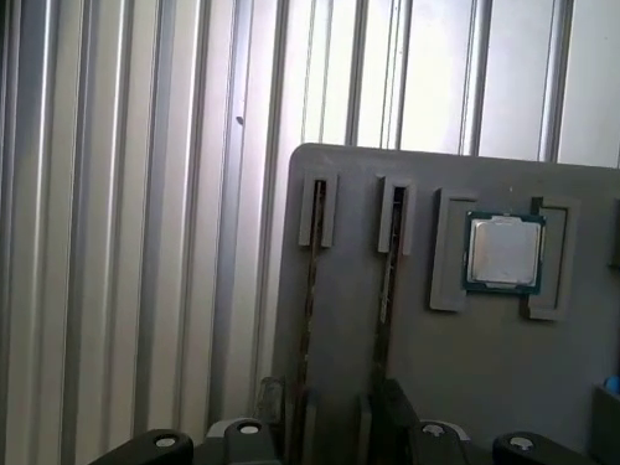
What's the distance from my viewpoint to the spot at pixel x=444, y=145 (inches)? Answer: 9.7 in
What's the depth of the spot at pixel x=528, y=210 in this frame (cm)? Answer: 23.9 cm
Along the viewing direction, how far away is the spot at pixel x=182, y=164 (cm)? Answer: 25.0 cm
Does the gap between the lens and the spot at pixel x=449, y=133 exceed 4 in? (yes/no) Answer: yes
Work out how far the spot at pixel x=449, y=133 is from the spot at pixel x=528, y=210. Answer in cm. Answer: 5.3 cm
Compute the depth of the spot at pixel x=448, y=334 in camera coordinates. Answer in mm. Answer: 244 mm
